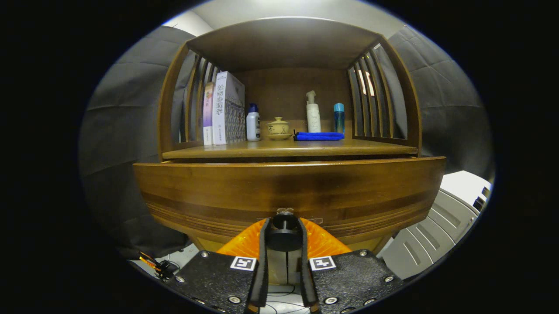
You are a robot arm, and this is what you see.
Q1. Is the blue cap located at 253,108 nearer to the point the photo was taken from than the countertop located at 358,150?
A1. nope

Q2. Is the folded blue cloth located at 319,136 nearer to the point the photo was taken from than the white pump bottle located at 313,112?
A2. yep

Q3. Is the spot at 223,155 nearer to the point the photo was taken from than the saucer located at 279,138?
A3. yep

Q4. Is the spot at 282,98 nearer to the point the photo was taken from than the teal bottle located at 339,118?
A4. nope

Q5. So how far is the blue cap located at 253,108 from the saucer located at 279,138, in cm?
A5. 13.6 cm

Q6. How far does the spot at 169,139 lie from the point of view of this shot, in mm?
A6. 239 mm

